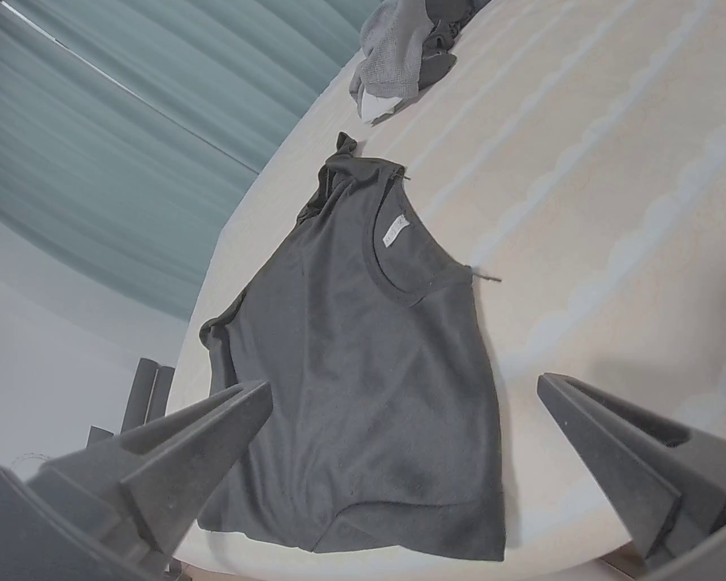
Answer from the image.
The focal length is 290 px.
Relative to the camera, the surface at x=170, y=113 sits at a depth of 50.6 inches.
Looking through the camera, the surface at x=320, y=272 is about 13.5 inches away.
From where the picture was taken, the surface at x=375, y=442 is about 7.7 inches away.
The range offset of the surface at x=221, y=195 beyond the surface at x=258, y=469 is 55.7 inches.
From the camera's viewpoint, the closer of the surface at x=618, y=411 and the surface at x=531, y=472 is the surface at x=618, y=411.
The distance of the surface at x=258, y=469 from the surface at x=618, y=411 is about 13.3 inches.
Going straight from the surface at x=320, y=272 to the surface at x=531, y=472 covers 11.0 inches.
